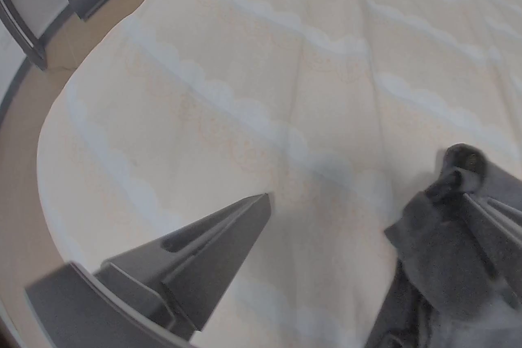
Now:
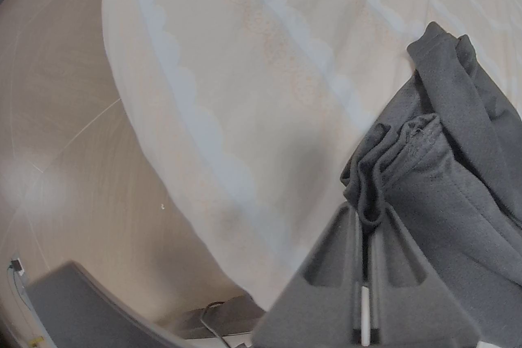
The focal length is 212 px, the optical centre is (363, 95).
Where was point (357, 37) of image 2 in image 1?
[294, 241]
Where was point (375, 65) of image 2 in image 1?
[335, 272]
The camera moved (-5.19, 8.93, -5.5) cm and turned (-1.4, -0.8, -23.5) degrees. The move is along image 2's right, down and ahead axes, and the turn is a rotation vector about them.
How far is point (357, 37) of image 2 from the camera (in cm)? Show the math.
In image 1: (294, 241)
Lens distortion: too large to triangulate
Depth by eye ≈ 14.3 cm
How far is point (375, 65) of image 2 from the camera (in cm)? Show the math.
In image 1: (335, 272)
Lens distortion: too large to triangulate
Depth by eye ≈ 13.9 cm
